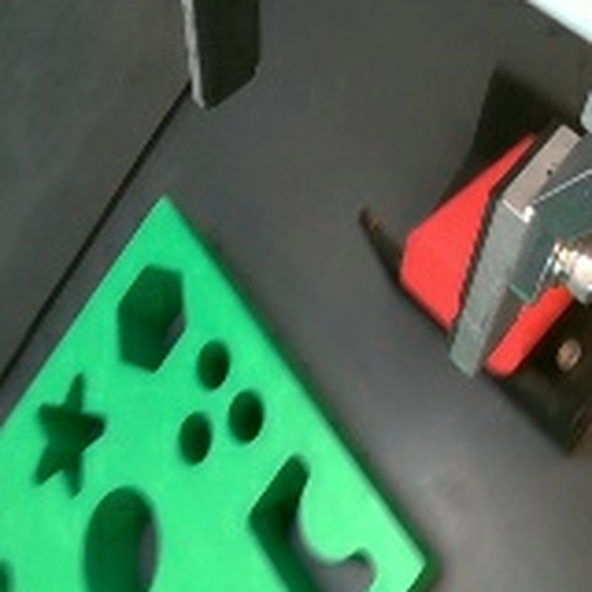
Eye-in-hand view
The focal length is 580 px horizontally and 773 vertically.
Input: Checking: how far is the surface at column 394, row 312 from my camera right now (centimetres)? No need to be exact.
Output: 35 cm
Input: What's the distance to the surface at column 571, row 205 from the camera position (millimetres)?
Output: 99 mm
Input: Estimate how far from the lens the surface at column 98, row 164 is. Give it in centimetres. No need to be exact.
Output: 44 cm
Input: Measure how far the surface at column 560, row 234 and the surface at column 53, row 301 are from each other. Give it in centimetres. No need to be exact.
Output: 42 cm
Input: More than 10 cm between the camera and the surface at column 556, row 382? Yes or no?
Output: yes
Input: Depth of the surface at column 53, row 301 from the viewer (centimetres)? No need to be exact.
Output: 45 cm
